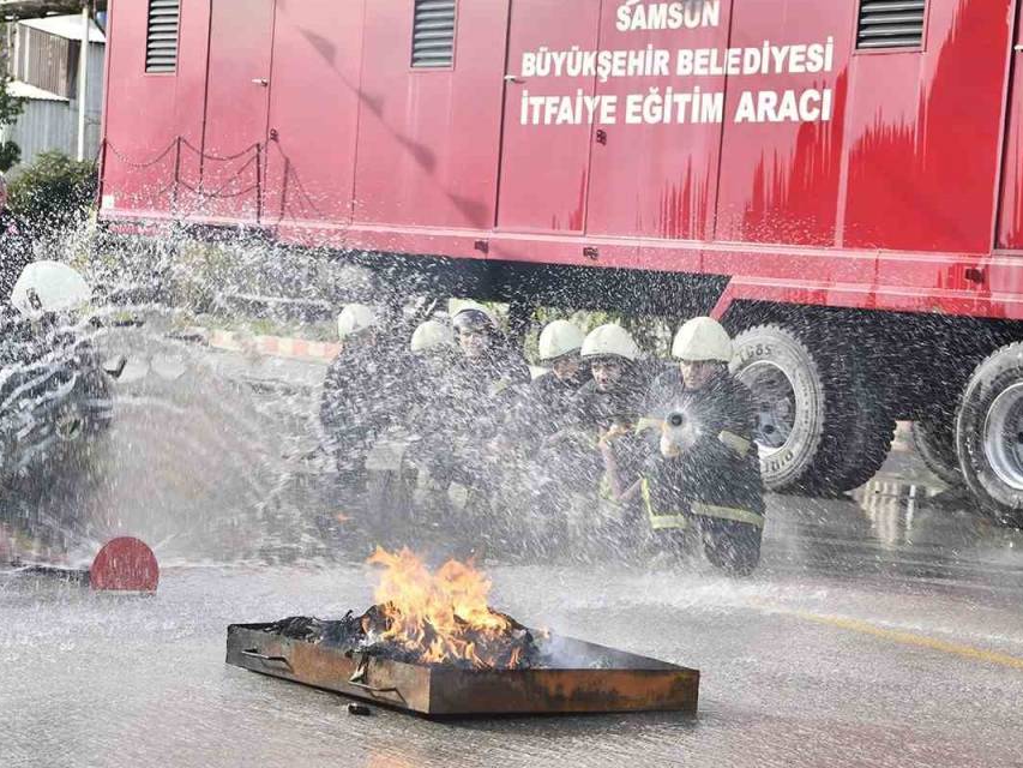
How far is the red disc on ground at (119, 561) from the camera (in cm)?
736.7
